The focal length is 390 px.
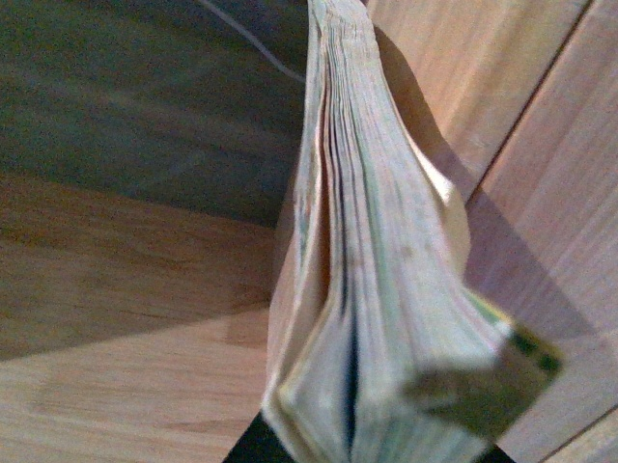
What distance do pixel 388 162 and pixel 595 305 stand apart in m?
0.122

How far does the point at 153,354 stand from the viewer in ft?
0.952

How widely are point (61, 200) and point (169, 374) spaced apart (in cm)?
24.7

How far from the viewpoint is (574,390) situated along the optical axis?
17.9cm

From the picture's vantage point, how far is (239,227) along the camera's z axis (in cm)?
45.5

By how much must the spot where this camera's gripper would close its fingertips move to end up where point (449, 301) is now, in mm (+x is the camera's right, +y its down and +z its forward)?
(14, -12, -41)

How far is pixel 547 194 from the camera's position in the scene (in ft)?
0.370

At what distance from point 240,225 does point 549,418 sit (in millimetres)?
351

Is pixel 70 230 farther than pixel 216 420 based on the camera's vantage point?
Yes

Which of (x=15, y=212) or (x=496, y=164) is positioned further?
(x=15, y=212)

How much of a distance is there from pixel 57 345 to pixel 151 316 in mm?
67

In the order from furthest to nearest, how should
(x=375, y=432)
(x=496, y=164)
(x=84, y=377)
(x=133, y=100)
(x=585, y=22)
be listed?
(x=133, y=100) → (x=84, y=377) → (x=496, y=164) → (x=585, y=22) → (x=375, y=432)

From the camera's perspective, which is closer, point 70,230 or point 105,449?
point 105,449

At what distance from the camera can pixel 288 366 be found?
6.2cm

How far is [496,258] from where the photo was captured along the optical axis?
0.417ft

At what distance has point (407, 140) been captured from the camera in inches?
3.14

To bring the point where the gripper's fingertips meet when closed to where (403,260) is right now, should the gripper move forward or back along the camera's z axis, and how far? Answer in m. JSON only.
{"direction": "back", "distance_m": 0.036}

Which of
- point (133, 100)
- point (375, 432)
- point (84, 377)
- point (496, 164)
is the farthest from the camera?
point (133, 100)

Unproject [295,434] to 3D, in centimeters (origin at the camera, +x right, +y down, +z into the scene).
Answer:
(-0.2, 3.1, 5.9)

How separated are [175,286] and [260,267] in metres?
0.092

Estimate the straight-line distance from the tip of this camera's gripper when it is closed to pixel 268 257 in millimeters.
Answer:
329

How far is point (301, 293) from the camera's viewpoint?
0.211 feet

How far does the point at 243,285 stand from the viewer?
1.240ft

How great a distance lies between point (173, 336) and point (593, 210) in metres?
0.289

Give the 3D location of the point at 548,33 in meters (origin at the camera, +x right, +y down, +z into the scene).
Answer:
(0.055, -0.046, 0.087)

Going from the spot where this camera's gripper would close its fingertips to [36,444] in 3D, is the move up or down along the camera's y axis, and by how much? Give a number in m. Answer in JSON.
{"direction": "down", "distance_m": 0.100}

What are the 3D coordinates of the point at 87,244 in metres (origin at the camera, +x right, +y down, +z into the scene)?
(-0.211, 0.009, 0.363)
